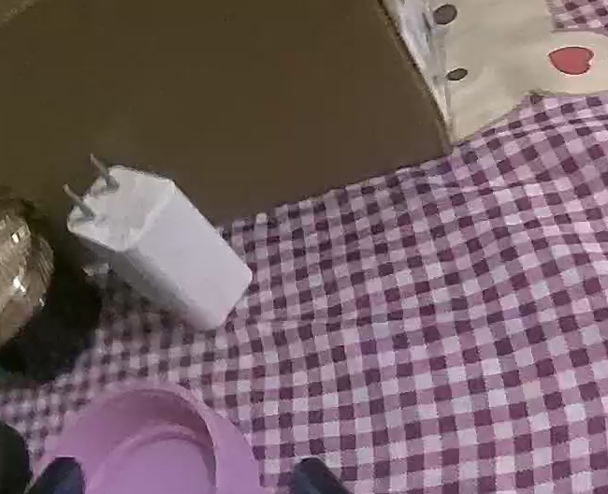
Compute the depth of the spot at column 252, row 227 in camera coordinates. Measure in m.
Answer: about 0.266 metres
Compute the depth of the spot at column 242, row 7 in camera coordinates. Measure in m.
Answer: about 0.195 metres
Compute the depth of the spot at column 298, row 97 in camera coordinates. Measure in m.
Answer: about 0.223 metres
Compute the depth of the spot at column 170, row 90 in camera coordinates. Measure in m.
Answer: about 0.219 metres
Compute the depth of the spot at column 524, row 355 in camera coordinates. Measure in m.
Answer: about 0.185 metres
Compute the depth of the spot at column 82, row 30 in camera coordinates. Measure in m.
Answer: about 0.198 metres
